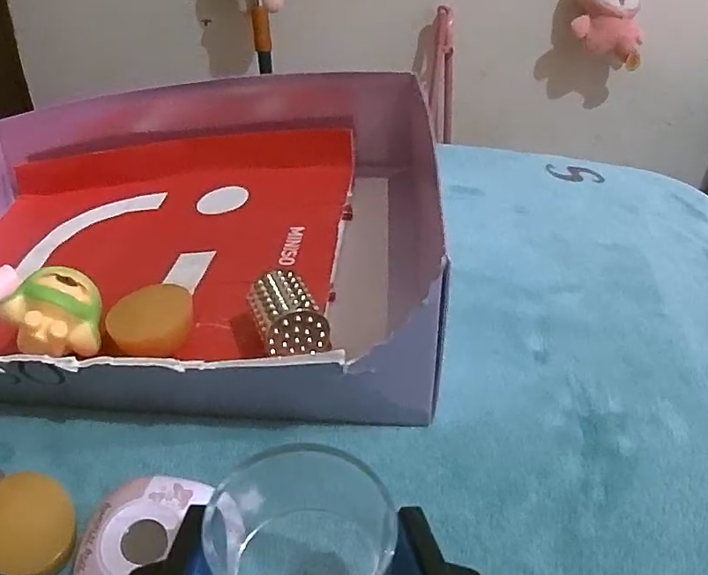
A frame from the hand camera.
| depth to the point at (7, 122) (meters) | 0.337 |
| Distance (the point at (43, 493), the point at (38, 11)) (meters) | 1.426 |
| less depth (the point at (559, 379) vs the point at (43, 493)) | point at (43, 493) |
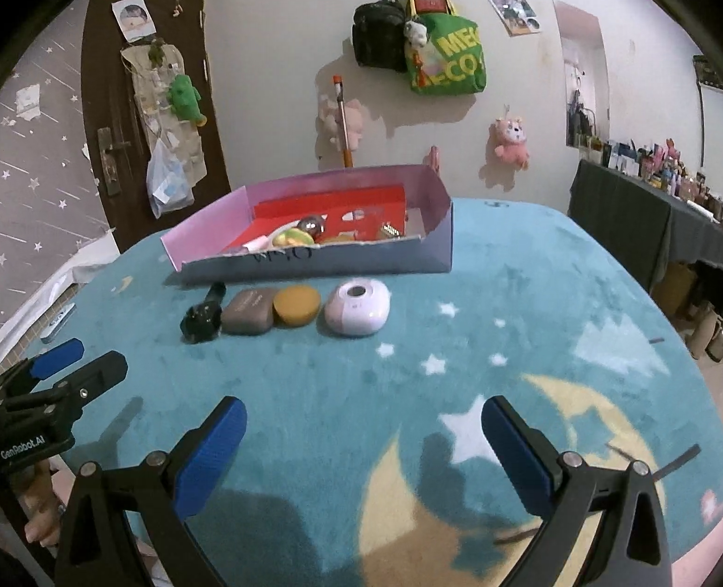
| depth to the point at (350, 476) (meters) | 0.116 |
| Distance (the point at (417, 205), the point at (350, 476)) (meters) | 0.400 |
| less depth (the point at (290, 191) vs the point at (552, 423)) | point at (552, 423) |
